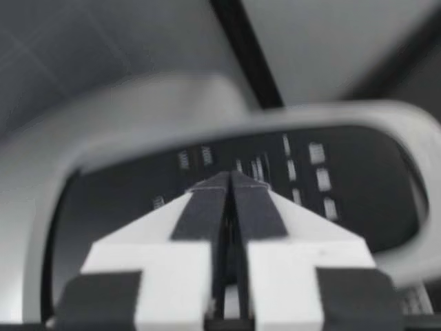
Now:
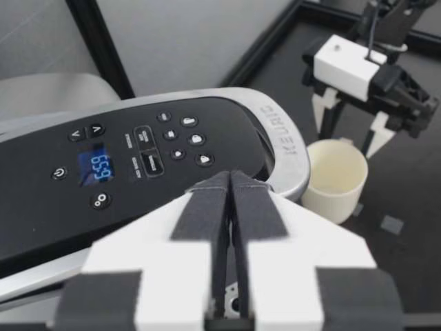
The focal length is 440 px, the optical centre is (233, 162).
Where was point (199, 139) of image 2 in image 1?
[326, 177]
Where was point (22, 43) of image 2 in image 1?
[158, 37]
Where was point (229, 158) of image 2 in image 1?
[362, 209]
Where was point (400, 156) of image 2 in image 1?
out of view
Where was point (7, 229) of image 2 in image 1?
hidden
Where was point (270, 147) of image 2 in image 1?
[423, 196]
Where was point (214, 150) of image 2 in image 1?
[344, 193]
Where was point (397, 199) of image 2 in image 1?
out of view
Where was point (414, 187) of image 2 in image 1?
out of view
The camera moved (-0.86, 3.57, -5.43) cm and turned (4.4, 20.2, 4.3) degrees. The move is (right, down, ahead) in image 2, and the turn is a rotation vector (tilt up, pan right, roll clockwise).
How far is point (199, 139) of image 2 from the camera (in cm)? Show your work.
Same point in image 1: (326, 177)
Lens distortion: small
Corrected for the turn = (326, 177) rotated by (-4.4, -20.2, -4.3) degrees = (171, 210)
Disparity in y = 210 − 139 = 71 px
Pixels from centre = 210 − 162 = 48 px
Depth = (focal length × move down − pixels from centre × move ahead) ÷ disparity = (440 × 3.57 − 48 × (-5.43)) ÷ 71 = (1570.8 − (-260.64)) ÷ 71 = 1831.44 ÷ 71 = 25.8 cm
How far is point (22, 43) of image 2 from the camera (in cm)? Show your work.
Same point in image 1: (158, 37)
Lens distortion: small
Corrected for the turn = (158, 37) rotated by (-4.4, -20.2, -4.3) degrees = (-26, 71)
Disparity in x = -26 − 22 = -48 px
Pixels from centre = -26 − 233 = -259 px
Depth = (focal length × move right − pixels from centre × move ahead) ÷ disparity = (440 × (-0.86) − (-259) × (-5.43)) ÷ (-48) = (-378.4 − 1406.37) ÷ (-48) = -1784.77 ÷ (-48) = 37.2 cm
